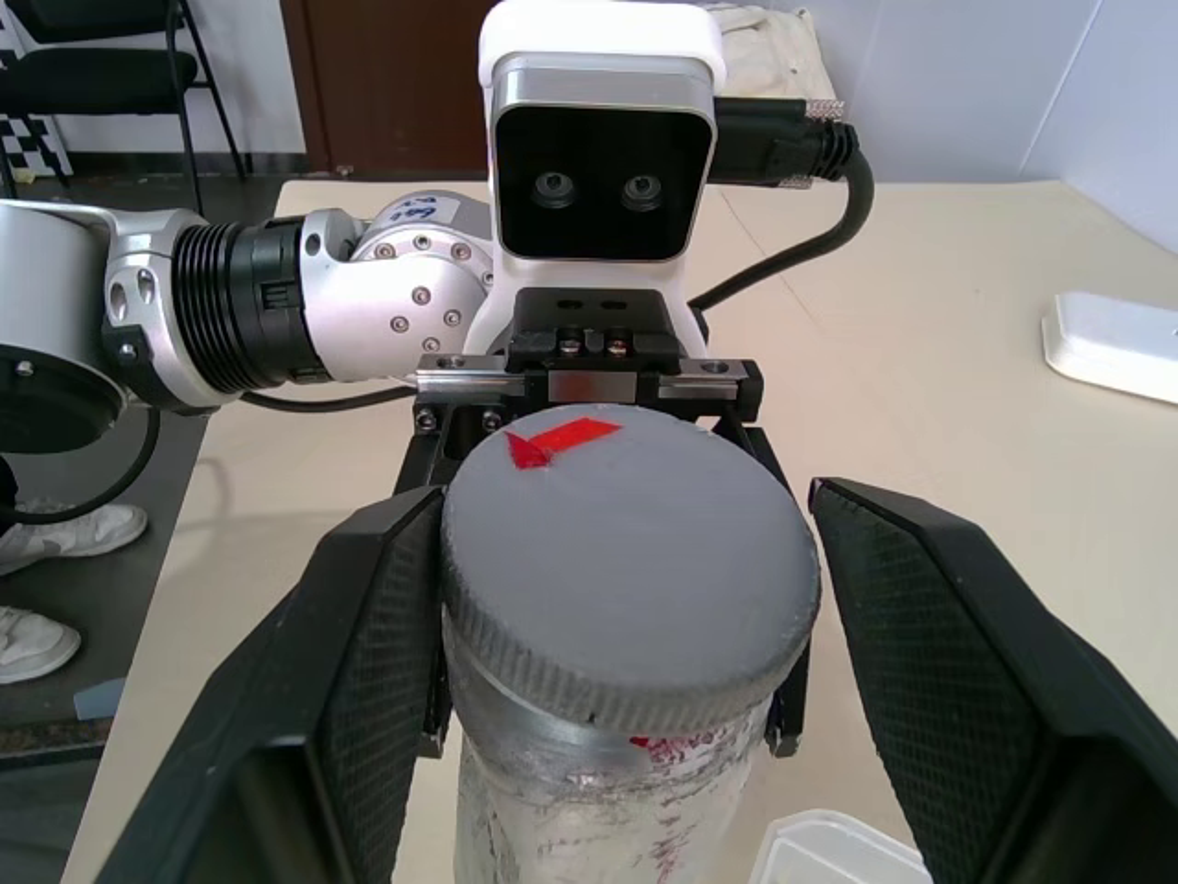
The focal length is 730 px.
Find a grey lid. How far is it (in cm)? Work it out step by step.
Position in the image: (632, 579)
Endpoints: (446, 569), (818, 569)
Size in pixels = 818 - 446 = 372 px
Physical size ~ 4.5 cm
Distance from the camera = focal length * physical size / size in pixels = 730 * 4.5 / 372 = 8.8 cm
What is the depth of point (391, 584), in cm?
7.2
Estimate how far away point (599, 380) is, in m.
0.148
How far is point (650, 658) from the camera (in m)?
0.077
